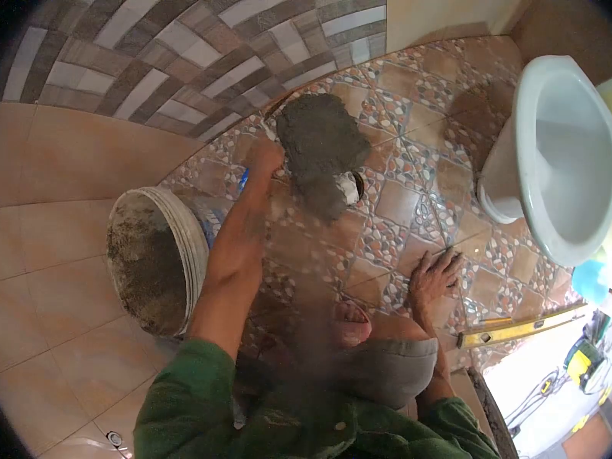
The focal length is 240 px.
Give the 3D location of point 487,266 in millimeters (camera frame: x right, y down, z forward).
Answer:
(462, 93, 466)

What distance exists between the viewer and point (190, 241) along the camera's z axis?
34.9cm

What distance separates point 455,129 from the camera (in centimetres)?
45.8

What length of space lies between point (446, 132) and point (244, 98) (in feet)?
1.680

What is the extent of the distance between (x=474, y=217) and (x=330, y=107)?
0.449 meters

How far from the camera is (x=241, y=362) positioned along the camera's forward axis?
0.700m

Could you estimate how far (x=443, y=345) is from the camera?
1.692 ft

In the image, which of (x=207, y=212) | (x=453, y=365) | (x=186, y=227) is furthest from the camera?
(x=453, y=365)

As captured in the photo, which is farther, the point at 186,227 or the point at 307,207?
the point at 307,207

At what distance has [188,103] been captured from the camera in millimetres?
439

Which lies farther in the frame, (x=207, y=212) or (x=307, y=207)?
(x=307, y=207)

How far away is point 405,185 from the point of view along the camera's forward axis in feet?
1.700

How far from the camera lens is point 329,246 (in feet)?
1.898

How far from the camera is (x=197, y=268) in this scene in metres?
0.348

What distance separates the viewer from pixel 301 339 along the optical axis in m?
0.632

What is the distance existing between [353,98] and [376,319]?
0.574 metres

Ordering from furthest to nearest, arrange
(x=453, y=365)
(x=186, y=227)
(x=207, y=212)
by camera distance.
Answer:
1. (x=453, y=365)
2. (x=207, y=212)
3. (x=186, y=227)

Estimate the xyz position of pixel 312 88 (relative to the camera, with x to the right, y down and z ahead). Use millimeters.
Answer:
(14, -375, 548)

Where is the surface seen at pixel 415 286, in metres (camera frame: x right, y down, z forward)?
(0.272, 0.142, 0.528)

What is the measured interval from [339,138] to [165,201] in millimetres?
408

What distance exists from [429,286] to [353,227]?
244 mm

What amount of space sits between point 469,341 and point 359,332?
0.330 meters
